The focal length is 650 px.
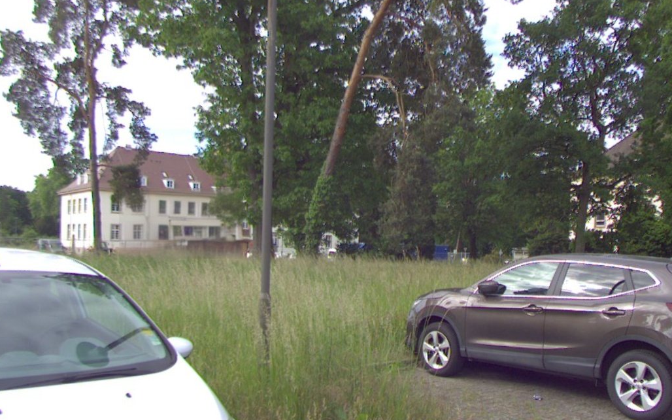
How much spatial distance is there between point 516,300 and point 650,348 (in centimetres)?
159

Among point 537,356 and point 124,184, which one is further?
point 124,184

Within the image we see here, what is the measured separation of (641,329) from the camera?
6.22m

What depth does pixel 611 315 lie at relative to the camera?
21.2ft

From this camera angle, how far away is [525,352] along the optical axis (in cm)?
719

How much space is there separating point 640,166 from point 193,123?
2441 centimetres

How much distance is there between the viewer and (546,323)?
703cm

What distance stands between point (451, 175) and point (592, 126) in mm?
31159

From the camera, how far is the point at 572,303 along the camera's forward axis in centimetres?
680

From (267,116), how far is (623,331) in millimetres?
4066

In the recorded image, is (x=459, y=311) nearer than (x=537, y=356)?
No

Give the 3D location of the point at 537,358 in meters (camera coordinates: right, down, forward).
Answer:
(2.26, 1.60, 7.10)

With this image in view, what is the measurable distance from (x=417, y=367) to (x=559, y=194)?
124 ft

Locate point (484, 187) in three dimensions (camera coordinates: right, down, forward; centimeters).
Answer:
(1400, -199, 6073)

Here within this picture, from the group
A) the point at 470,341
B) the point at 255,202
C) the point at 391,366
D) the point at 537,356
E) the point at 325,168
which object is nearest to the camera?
the point at 537,356

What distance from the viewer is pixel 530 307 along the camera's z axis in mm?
7150

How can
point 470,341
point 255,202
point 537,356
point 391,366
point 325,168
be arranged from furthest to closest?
point 255,202
point 325,168
point 391,366
point 470,341
point 537,356

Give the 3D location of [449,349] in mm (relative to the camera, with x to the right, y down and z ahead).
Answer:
(1454, 1726, 8165)

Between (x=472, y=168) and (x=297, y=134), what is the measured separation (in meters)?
35.4

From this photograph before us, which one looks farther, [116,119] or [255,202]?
[116,119]

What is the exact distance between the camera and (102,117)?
150ft

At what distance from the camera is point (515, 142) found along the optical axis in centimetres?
3505

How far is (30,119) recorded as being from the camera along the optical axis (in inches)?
1740
